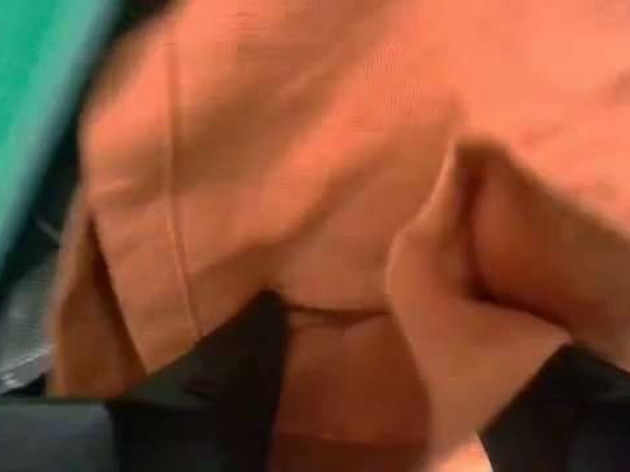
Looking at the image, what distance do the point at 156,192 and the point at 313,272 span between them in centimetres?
4.0

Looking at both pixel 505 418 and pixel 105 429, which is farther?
pixel 505 418

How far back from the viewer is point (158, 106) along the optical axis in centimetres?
9.1

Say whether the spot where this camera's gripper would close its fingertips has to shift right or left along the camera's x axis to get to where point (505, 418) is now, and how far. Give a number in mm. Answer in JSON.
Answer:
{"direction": "right", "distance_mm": 22}

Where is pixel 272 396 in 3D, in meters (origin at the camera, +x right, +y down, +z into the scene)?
(-0.009, 0.034, 0.088)

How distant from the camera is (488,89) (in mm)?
96

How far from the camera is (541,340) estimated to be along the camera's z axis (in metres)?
0.074

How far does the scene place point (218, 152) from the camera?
9.5 centimetres

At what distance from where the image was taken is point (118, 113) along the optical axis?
0.302 ft

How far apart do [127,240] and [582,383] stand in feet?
0.301

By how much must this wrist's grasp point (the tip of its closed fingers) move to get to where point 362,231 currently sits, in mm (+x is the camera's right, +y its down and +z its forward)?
(-2, -21, -11)

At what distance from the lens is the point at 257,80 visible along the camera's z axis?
0.301ft

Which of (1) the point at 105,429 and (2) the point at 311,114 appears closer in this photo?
(1) the point at 105,429

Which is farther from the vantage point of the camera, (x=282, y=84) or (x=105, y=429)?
(x=282, y=84)

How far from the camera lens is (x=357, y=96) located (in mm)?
95

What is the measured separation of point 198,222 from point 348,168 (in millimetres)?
36

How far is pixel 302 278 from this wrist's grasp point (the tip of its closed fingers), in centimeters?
2.1

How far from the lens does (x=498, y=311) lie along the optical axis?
0.089m

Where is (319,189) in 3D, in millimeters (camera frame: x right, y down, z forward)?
(1, -11, 97)

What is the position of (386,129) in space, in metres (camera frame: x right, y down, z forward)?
(0.016, -0.024, 0.096)

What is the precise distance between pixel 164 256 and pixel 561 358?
0.082 m

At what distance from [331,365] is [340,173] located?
0.045m

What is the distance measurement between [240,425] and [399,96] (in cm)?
7.4

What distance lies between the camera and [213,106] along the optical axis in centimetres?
9.2
